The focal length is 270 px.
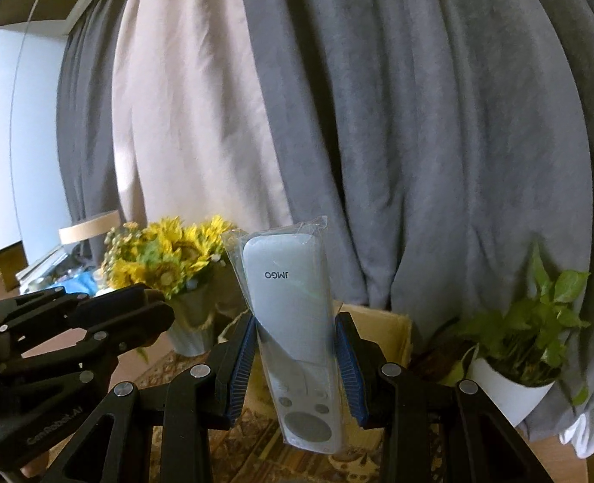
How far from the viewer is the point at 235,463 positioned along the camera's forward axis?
0.26 metres

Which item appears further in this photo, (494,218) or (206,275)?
(206,275)

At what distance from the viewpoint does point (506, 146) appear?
26.0 centimetres

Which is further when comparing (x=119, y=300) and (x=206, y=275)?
(x=206, y=275)

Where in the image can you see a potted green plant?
[522,338]

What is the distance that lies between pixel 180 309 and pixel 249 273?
0.37 meters

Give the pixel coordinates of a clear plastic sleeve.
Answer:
(289, 312)

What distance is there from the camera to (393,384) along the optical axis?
67 millimetres

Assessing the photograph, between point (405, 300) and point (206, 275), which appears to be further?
point (206, 275)

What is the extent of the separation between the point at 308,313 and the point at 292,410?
63 millimetres

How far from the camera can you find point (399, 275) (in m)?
0.39

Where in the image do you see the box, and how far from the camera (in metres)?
(388, 325), 0.359 metres

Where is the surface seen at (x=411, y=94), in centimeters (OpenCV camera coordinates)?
(16.6, -21.4, 31.7)

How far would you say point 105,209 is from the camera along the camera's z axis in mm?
691

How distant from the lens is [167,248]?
0.38 meters

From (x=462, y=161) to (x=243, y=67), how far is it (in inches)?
16.95

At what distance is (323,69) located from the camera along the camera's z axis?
335mm

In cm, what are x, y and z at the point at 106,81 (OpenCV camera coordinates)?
(-57.9, -50.0, 54.3)

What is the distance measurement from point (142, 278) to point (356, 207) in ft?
1.09

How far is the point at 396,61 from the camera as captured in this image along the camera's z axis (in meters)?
0.31
